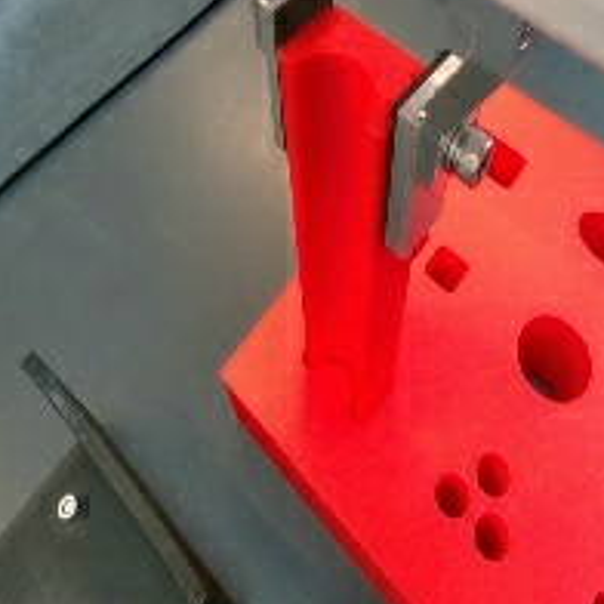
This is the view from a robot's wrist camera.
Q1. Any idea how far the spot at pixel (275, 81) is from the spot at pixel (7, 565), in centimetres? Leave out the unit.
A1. 23.5

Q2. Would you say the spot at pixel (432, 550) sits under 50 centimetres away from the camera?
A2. Yes

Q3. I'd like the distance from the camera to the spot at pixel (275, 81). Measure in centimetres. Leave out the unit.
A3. 13.3

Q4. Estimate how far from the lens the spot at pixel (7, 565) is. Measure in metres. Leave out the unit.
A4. 0.253

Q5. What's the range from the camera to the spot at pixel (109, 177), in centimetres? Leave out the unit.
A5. 35.9

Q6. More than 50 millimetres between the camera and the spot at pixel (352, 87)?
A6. Yes

